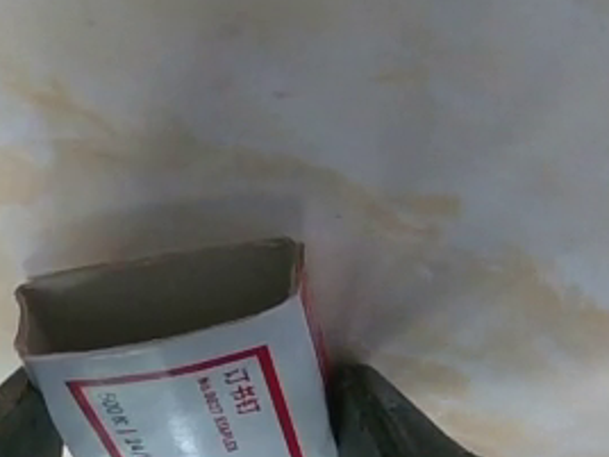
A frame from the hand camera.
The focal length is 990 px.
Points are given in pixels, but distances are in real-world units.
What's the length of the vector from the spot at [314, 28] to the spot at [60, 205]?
4.0 cm.
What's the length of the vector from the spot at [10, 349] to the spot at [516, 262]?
7.3 cm.
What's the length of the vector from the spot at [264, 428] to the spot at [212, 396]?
1.1 cm.
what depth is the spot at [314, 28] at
10.6 cm.
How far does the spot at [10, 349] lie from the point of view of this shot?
14.1 cm.
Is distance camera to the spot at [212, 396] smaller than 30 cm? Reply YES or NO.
YES.
